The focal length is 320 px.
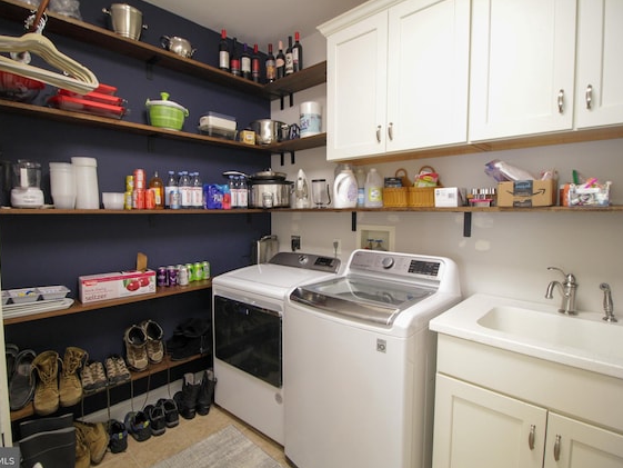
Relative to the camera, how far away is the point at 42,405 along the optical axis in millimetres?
1495

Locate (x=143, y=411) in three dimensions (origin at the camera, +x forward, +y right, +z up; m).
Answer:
(2.04, -1.08, -1.15)

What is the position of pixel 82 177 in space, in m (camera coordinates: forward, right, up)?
(1.68, -1.22, 0.30)

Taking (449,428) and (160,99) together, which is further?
(160,99)

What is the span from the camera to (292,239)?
2.68 meters

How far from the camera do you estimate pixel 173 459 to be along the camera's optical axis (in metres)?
1.74

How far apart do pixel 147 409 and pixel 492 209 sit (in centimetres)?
231

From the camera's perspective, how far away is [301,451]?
1.65m

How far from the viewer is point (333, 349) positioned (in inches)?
57.9

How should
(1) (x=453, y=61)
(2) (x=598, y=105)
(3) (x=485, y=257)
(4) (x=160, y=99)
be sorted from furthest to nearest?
1. (4) (x=160, y=99)
2. (3) (x=485, y=257)
3. (1) (x=453, y=61)
4. (2) (x=598, y=105)

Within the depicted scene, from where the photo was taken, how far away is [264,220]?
2.86 m

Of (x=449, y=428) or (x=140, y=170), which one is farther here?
(x=140, y=170)

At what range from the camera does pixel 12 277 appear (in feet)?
5.26

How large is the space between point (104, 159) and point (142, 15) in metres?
0.94

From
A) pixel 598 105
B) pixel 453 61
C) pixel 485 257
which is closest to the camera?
pixel 598 105

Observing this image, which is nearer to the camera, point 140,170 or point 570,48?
point 570,48

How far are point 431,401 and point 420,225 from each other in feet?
3.14

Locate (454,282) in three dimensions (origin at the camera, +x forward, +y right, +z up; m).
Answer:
(1.69, 0.73, -0.25)

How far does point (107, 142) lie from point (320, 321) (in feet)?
5.39

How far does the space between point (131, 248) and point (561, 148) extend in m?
2.40

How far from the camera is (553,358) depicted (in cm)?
108

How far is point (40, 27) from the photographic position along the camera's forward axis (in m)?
1.38

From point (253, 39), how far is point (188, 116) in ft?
2.85
